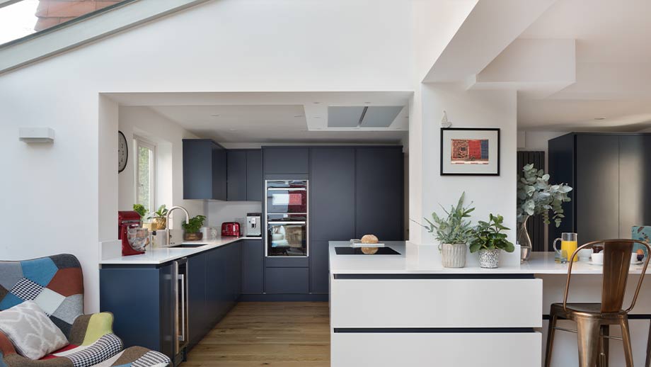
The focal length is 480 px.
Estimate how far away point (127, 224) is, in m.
3.775
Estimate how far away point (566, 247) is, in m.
3.410
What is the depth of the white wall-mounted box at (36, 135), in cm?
328.1
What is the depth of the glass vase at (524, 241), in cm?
334.8
